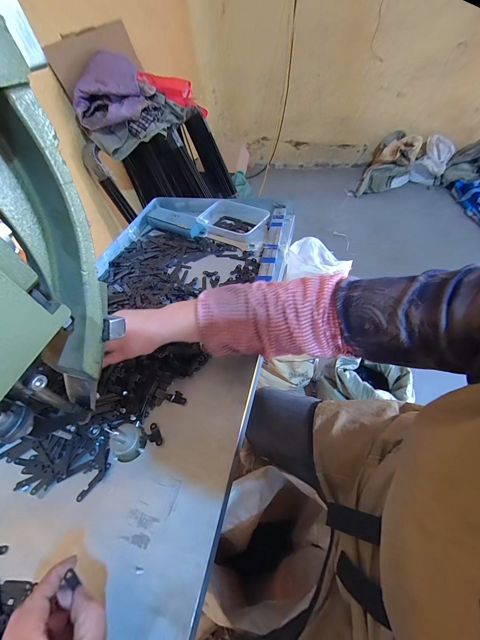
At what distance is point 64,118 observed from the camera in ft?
3.81

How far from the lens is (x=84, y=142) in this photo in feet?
4.01

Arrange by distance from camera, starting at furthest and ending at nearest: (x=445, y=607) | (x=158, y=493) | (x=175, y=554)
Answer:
(x=158, y=493) → (x=175, y=554) → (x=445, y=607)

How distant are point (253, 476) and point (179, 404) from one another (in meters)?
0.28

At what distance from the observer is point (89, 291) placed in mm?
224

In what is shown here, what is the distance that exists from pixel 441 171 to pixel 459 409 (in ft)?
8.53

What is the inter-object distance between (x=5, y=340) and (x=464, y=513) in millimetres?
349

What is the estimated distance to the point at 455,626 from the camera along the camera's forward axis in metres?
0.18

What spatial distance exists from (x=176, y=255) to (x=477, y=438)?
1.939ft

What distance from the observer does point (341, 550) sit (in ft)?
1.30

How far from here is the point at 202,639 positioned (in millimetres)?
683

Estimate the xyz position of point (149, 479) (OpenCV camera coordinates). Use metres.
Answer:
(-0.117, 0.206, 0.338)

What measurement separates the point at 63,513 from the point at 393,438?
0.51m

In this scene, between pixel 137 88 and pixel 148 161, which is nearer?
pixel 137 88

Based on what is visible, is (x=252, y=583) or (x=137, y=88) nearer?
(x=252, y=583)

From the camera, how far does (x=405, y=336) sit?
0.26 metres

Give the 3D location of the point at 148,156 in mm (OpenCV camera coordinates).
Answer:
(-480, -852, 1369)

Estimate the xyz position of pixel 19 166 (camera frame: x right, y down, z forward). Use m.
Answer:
(-0.155, -0.108, 0.185)

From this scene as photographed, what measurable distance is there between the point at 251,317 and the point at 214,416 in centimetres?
15.7

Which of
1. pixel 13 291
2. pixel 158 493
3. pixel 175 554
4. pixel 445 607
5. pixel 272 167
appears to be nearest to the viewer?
pixel 13 291

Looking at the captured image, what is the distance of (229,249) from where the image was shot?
2.009ft

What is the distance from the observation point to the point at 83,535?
0.31m

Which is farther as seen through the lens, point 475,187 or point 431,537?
point 475,187
